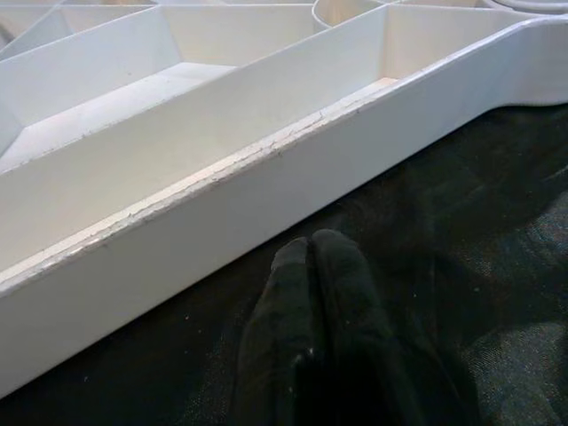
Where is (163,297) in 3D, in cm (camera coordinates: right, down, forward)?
(-4.0, 3.0, 12.1)

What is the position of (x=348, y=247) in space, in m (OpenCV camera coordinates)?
(0.015, 0.009, 0.081)

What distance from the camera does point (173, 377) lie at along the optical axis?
0.108 metres

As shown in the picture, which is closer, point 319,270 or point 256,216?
point 319,270

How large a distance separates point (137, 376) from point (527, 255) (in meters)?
0.129

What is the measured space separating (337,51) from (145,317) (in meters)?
0.160

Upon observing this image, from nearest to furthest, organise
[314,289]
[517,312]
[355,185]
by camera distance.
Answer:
[314,289] → [517,312] → [355,185]

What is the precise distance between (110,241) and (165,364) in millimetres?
43

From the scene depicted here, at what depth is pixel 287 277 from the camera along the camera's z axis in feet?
0.237

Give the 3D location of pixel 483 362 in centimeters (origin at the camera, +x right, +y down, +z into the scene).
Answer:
(5.2, 4.0, 9.4)

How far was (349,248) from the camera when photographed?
0.080 meters

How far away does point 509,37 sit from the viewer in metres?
0.142

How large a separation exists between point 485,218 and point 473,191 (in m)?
0.015

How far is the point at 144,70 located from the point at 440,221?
290 mm

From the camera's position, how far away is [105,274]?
0.334 feet

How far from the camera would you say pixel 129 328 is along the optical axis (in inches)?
4.87

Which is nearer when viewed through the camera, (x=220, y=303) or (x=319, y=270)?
(x=319, y=270)

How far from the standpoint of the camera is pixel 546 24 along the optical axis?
5.59 inches

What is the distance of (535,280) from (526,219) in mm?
25

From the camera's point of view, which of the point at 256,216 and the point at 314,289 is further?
the point at 256,216

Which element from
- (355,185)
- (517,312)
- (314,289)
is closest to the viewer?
(314,289)

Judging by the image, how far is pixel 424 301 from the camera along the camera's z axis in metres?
0.110

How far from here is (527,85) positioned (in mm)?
162
